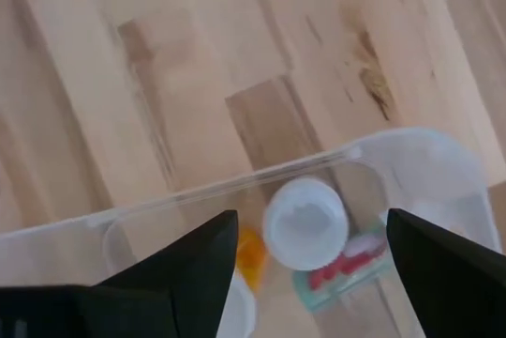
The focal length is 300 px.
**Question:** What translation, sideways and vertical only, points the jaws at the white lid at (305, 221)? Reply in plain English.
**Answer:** Before approaching the white lid at (305, 221), the arm must first move 5mm left and 0mm down.

